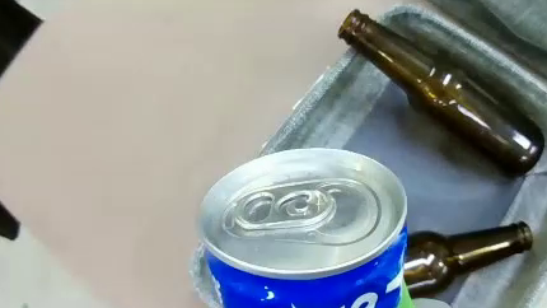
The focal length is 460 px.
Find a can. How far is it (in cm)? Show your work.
Pixel: (304, 234)
Opposite edges: (219, 295), (398, 295)
Apparent size = 398 − 219 = 179 px
Actual size ≈ 4.4 cm
Depth = focal length × actual size ÷ apparent size = 460 × 4.4 ÷ 179 = 11.3 cm
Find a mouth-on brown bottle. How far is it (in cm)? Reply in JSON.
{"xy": [500, 130], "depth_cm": 33.5}
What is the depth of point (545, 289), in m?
0.297
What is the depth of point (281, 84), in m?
0.422
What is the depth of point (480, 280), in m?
0.357
